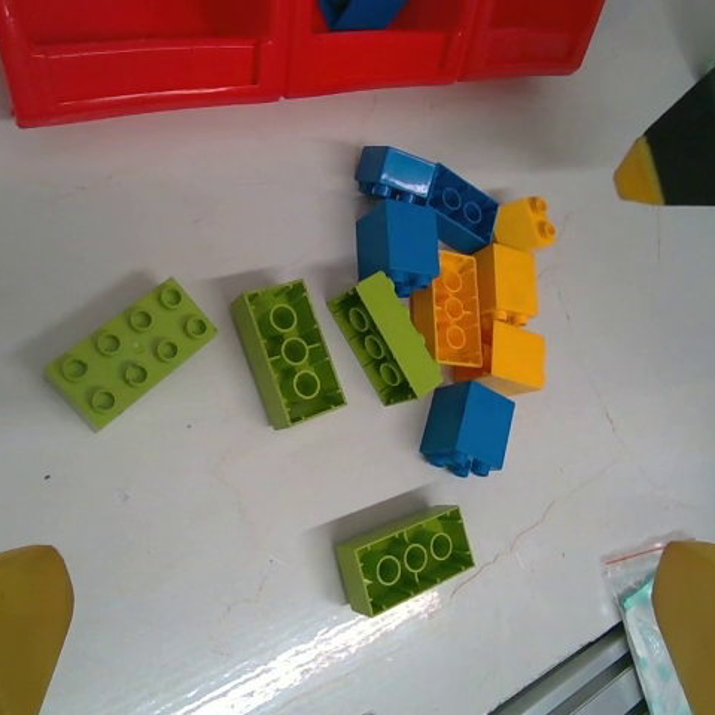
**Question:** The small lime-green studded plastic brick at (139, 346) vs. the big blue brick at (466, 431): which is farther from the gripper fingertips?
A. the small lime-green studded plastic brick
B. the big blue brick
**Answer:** B

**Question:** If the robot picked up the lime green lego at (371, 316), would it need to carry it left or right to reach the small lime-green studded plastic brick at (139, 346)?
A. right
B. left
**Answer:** B

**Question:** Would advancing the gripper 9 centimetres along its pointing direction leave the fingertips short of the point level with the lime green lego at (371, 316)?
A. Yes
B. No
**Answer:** A

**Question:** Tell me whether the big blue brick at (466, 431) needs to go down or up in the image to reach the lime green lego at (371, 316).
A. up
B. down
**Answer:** A

